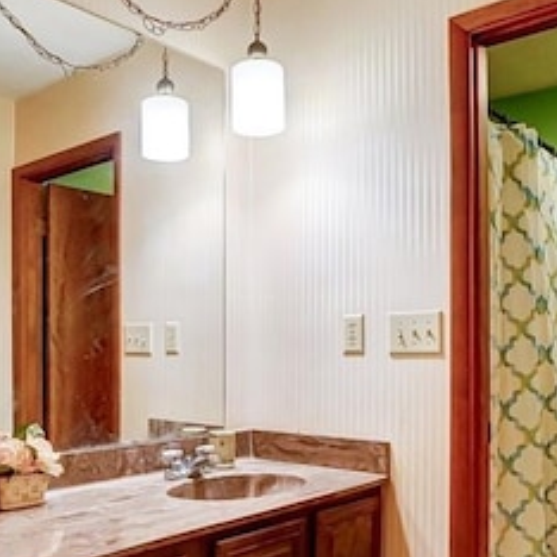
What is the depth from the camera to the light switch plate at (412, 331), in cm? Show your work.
Opposite edges: (388, 334), (443, 334)
True size across the view: about 16.2 cm
Size in pixels = 443 - 388 = 55 px
Focal length: about 680 px
Distance from the camera = focal length * true size / size in pixels = 680 * 16.2 / 55 = 200.3 cm
